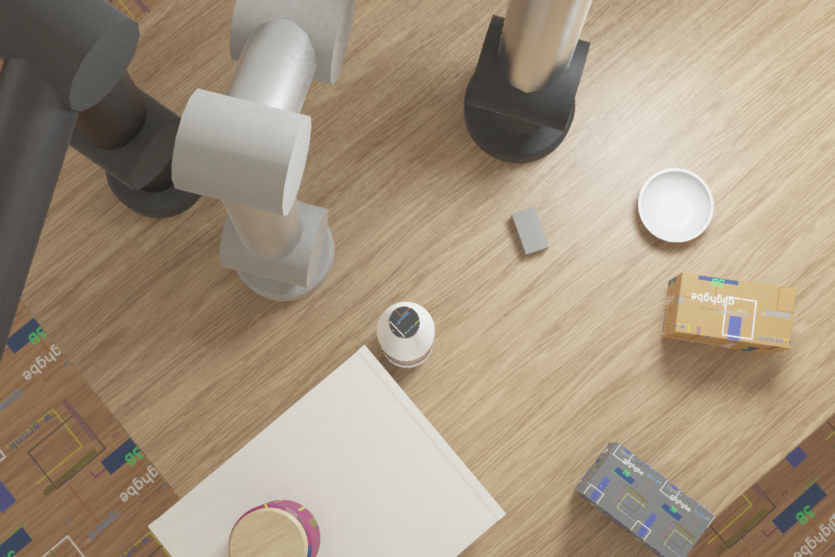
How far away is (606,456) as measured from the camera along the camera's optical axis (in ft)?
4.402

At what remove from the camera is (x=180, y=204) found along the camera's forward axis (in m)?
1.410

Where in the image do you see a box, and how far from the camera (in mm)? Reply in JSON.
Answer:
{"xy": [729, 313], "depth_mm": 1346}

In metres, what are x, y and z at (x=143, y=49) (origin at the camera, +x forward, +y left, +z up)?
(1.469, 0.325, 0.272)

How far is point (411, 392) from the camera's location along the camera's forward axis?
4.636 ft

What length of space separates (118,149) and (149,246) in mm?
242

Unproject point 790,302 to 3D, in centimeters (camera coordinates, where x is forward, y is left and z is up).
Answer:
(134.7, -40.6, -2.6)

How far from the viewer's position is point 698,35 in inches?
57.80

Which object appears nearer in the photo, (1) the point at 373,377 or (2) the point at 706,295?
(1) the point at 373,377

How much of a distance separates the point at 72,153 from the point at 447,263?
1.503ft

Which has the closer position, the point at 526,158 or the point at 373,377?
the point at 373,377

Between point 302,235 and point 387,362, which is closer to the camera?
point 302,235

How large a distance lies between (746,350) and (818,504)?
30.96 inches

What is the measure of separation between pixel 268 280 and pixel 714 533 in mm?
1040

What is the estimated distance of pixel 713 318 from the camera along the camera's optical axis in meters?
1.345

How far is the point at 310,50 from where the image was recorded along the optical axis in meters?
1.110

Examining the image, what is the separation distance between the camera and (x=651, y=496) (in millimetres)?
1323

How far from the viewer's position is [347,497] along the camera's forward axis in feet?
3.794
